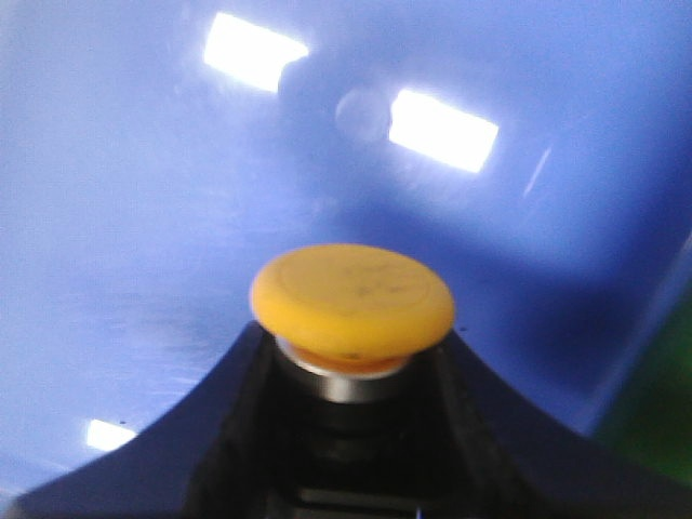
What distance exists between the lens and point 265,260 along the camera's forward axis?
154 mm

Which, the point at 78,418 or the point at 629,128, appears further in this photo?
the point at 78,418

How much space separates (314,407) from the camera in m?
0.078

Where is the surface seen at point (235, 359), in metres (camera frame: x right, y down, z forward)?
(-0.020, 0.022, 0.097)

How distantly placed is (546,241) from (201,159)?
98 millimetres

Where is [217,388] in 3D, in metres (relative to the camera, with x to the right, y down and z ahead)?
(-0.021, 0.024, 0.086)

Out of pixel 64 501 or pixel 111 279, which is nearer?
pixel 64 501

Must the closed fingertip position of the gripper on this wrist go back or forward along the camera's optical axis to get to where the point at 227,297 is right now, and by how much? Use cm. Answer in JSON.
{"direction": "forward", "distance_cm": 4.1}

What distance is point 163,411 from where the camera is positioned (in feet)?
0.543

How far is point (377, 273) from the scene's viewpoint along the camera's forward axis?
0.357 feet

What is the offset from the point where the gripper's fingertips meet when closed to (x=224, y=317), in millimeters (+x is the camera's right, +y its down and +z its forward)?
(-36, -9, 42)

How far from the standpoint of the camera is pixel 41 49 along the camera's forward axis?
13.5cm

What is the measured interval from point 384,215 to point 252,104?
46 mm

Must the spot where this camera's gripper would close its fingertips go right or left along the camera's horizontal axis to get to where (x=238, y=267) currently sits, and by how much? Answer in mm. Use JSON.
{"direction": "left", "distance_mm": 31}

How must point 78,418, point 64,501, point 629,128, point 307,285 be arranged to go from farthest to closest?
point 78,418 → point 629,128 → point 307,285 → point 64,501

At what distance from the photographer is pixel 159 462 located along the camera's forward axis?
0.211 ft

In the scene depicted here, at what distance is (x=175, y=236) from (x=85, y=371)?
54 millimetres

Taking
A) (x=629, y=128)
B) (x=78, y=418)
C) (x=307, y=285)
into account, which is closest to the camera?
(x=307, y=285)

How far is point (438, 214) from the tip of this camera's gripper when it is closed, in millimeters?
57

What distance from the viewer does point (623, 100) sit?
0.138 metres

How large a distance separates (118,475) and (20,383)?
5.07 inches

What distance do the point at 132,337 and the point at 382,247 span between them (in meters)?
0.080

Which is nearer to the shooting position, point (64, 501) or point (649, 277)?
point (64, 501)

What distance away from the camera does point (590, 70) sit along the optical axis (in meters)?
0.137

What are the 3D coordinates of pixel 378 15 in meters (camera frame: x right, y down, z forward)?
(0.008, -0.056, 0.135)

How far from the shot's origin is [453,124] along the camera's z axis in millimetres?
141
